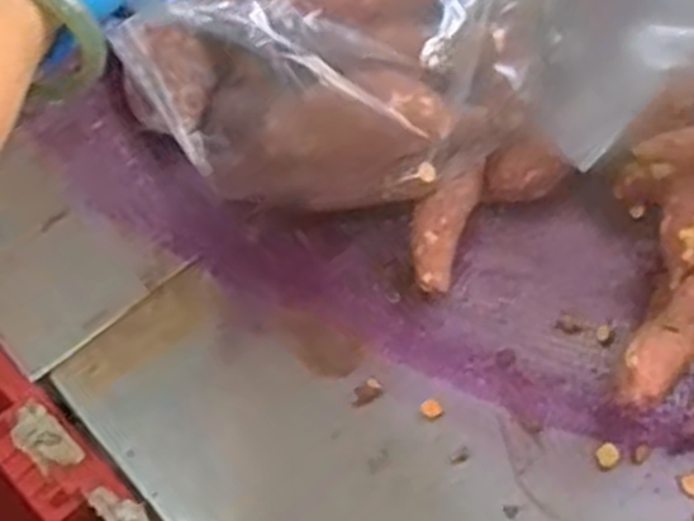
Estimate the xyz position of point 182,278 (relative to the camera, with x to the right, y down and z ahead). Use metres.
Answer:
(-0.104, 0.011, 0.683)

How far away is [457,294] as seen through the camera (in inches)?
25.40

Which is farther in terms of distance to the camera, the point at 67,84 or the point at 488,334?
the point at 488,334

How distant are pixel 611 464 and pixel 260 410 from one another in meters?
0.22

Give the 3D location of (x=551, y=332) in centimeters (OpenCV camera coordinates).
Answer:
(13.1, 4.6, 63.5)

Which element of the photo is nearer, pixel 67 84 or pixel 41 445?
pixel 67 84

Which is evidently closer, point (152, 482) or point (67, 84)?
point (67, 84)

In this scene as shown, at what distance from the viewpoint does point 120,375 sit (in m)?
0.67

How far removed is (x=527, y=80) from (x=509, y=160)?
0.180 ft

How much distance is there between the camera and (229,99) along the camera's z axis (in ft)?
2.26

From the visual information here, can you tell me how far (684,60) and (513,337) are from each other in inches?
7.97

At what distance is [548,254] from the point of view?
0.66 metres

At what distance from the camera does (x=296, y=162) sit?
24.74 inches

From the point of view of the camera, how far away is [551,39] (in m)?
0.69

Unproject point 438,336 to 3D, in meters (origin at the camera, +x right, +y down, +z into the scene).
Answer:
(0.058, 0.047, 0.634)

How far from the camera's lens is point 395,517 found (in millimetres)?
600

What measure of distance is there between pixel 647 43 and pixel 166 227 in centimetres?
33.7

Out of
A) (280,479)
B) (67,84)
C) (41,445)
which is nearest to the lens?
(67,84)

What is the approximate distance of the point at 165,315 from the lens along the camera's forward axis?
0.68 metres

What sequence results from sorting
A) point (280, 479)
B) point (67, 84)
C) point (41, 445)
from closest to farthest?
point (67, 84), point (280, 479), point (41, 445)

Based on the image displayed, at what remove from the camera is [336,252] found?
664mm

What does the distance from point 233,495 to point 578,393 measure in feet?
0.71

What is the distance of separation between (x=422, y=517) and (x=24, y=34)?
1.098 feet
